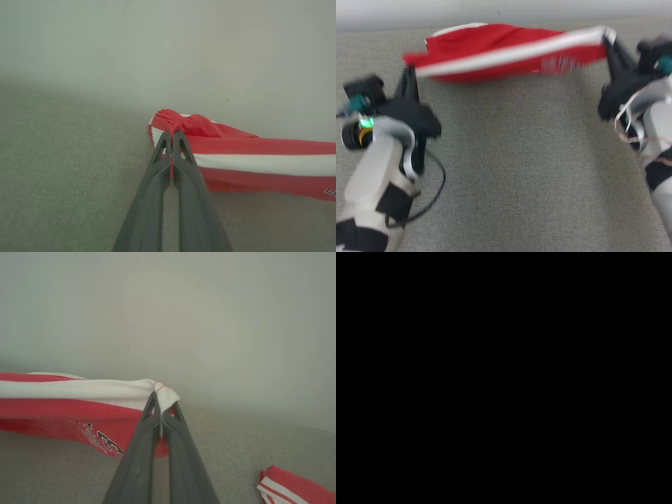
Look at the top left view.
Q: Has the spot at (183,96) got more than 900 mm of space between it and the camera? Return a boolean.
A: false
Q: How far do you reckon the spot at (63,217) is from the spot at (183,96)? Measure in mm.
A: 348 mm
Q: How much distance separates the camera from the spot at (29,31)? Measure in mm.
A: 335 mm
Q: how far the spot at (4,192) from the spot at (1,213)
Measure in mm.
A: 19 mm
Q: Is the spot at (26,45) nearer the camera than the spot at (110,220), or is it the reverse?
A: the spot at (110,220)
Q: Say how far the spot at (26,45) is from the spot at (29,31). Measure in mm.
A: 30 mm
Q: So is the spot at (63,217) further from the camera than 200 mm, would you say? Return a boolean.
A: false
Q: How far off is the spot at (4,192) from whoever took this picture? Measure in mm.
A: 149 mm
